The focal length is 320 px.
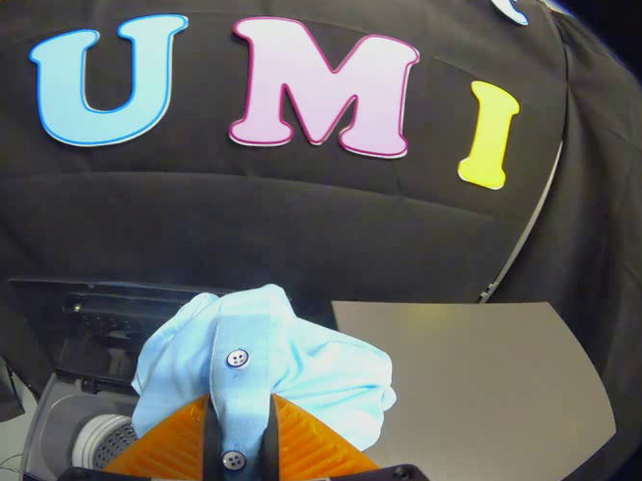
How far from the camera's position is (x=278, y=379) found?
132 millimetres

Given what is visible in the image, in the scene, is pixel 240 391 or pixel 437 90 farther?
pixel 437 90

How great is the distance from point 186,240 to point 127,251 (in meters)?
0.140

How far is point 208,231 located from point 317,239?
23.5cm

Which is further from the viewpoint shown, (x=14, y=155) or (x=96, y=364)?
(x=14, y=155)

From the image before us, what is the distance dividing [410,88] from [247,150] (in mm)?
364

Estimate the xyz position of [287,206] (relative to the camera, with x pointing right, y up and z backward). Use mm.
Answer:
(-66, 80, -639)

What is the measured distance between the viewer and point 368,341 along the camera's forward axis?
0.283 metres

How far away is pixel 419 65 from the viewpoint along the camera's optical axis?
1.745 ft

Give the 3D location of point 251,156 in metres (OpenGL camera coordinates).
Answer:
(-0.124, 0.185, -0.570)

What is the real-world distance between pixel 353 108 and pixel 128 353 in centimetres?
61.2

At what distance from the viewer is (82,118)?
0.431 metres

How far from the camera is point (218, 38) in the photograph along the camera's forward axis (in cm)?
43.5

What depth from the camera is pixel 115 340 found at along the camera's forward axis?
12.55 inches

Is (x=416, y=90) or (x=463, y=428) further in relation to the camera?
(x=416, y=90)

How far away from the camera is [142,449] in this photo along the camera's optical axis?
68 mm

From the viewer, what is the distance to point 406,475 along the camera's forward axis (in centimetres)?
6.1
